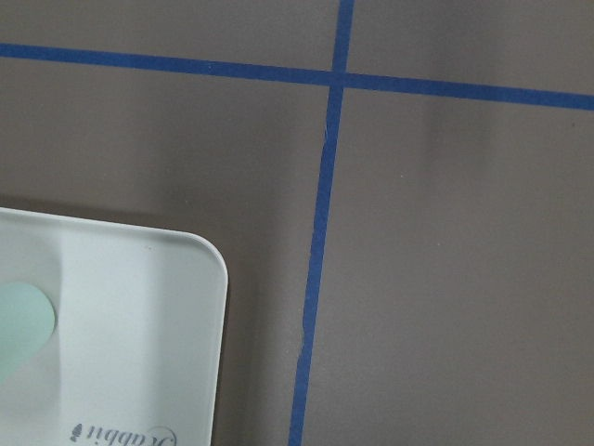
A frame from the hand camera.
In this image, is the spot at (137, 367) over 30 inches away from the camera? Answer in JSON.
=> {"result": false}
please estimate depth for the spot at (129, 428)
Use inches. Answer in JSON.
=> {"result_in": 13.4}
Give the depth of the spot at (225, 169) relative to the camera. Use inches. Answer in JSON.
=> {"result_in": 12.4}
How far back from the lens is the spot at (418, 179), in inches? Answer in JSON.
=> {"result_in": 12.0}
Tell me how far into the scene the spot at (508, 117) sits, measured from the camera. Use inches. Answer in JSON.
=> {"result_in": 11.6}
For the log: distance between the spot at (129, 428) and the spot at (366, 168), in inches? Answer in JSON.
=> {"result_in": 10.8}
What is the true 3D distance from the spot at (225, 169) to the spot at (508, 117), in inches? Answer in JSON.
=> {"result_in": 8.0}
From the camera's point of view, is the spot at (574, 270) more than 7 inches away? Answer in JSON.
=> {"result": true}
